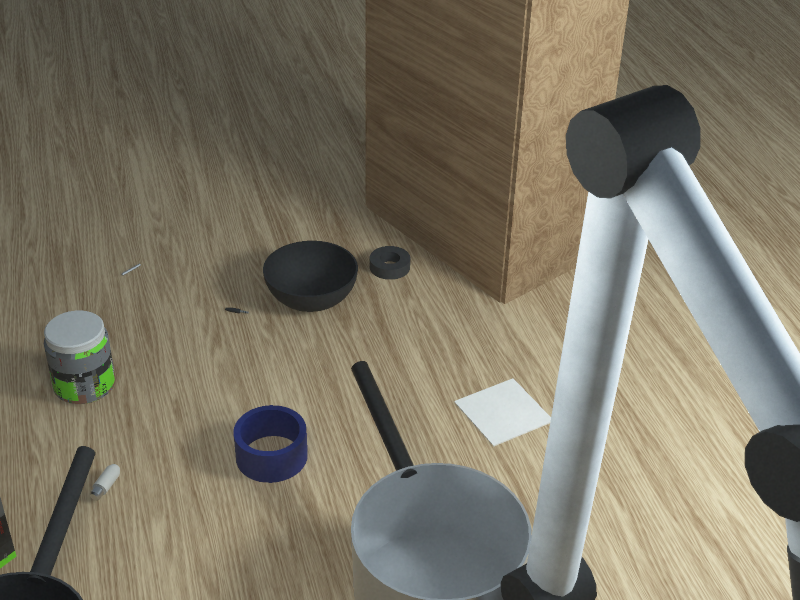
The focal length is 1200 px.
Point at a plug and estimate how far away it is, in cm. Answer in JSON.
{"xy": [105, 481], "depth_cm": 150.6}
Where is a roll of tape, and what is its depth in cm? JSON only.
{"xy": [270, 460], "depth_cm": 150.9}
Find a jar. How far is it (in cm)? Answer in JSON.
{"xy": [79, 357], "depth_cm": 158.7}
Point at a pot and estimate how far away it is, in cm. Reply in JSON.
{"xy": [432, 524], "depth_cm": 146.4}
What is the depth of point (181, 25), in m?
2.582
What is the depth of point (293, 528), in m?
1.474
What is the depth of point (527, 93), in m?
1.617
